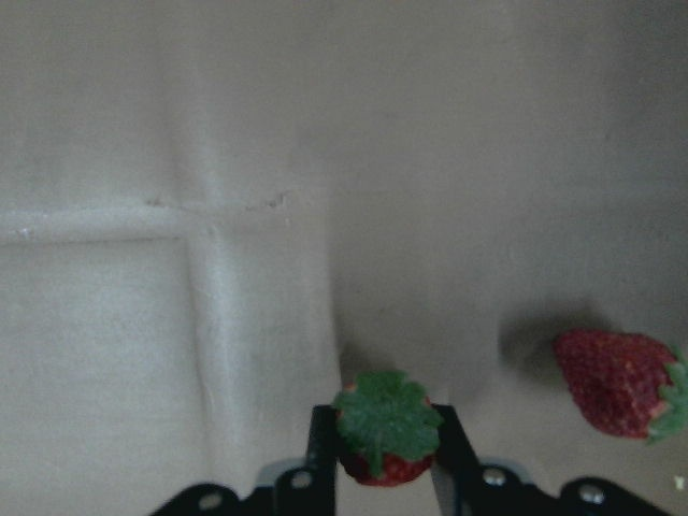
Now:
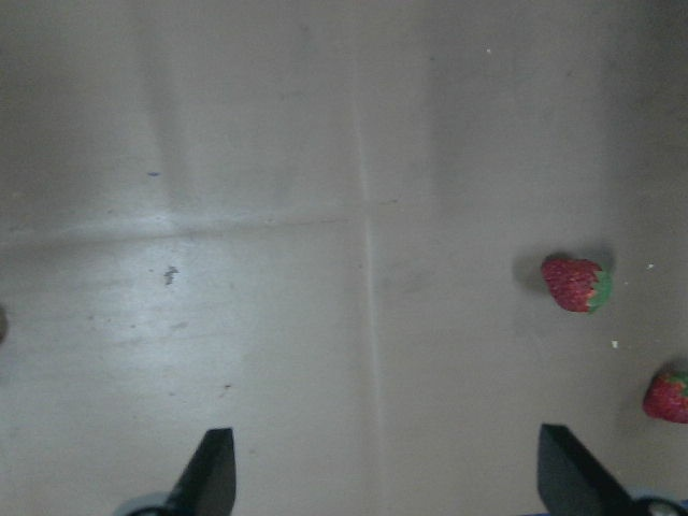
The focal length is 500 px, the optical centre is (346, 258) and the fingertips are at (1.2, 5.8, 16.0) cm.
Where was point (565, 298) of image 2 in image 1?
[603, 412]
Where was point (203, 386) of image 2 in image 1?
out of view
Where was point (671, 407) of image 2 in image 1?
out of view
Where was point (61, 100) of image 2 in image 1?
out of view
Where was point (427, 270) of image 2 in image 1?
[338, 339]
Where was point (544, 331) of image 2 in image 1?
[554, 457]
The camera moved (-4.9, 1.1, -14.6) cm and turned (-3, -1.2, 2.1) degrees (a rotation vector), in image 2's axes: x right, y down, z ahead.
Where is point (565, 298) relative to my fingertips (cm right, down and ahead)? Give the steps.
Match in image 1: (603, 412)
Lens distortion: small
Without the rotation = (603, 412) rotated by (3, 1.2, -2.1) degrees = (618, 376)
Shift in y = 376 - 298 = 78 px
Pixels from centre = 376 - 258 = 118 px
Depth = (focal length * move down - pixels from centre * move ahead) / shift = (500 * 1.1 - 118 * (-14.6)) / 78 = (550 - (-1722.8)) / 78 = 2272.8 / 78 = 29.1 cm
Right of the camera = (x - centre x) * depth / focal length = (565 - 346) * 29.1 / 500 = 12.7 cm
Down from the camera = (y - centre y) * depth / focal length = (298 - 258) * 29.1 / 500 = 2.3 cm
From the fingertips = (right, down, depth) - fingertips = (12.7, 2.3, 29.1) - (1.2, 5.8, 16.0) = (11.5, -3.5, 13.1) cm
Is that point where the fingertips would close? no
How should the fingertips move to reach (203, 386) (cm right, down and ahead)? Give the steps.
Match in image 1: out of view, so can't triangulate
Depth by eye ≈ 32.8 cm
Right of the camera = (x - centre x) * depth / focal length = (203 - 346) * 32.8 / 500 = -9.4 cm
Down from the camera = (y - centre y) * depth / focal length = (386 - 258) * 32.8 / 500 = 8.4 cm
From the fingertips = (right, down, depth) - fingertips = (-9.4, 8.4, 32.8) - (1.2, 5.8, 16.0) = (-10.6, 2.6, 16.8) cm
Is that point where the fingertips would close? no
